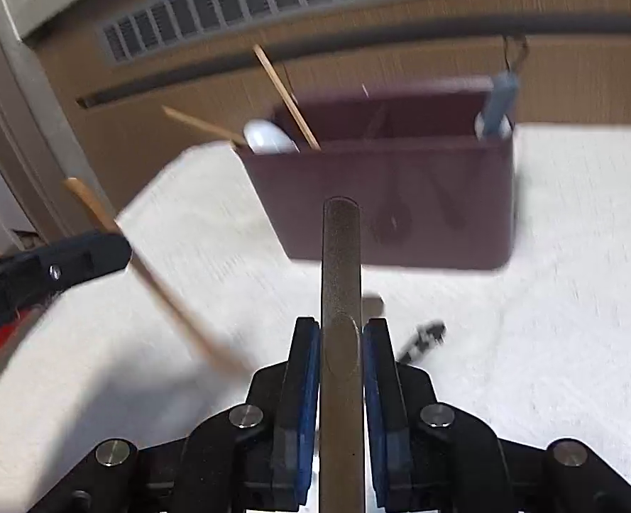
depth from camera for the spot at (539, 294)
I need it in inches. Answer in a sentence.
The spot at (539, 294) has a depth from the camera of 10.1 in.
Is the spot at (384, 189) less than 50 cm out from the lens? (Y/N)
Y
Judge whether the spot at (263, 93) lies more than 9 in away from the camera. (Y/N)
Y
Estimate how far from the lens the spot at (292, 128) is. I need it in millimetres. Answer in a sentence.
From the viewpoint of this photo, the spot at (292, 128) is 340 mm away.
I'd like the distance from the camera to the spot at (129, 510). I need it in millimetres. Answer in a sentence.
The z-distance from the camera to the spot at (129, 510) is 67 mm.
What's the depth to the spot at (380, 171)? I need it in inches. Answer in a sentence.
In this image, the depth of the spot at (380, 171) is roughly 10.0 in.
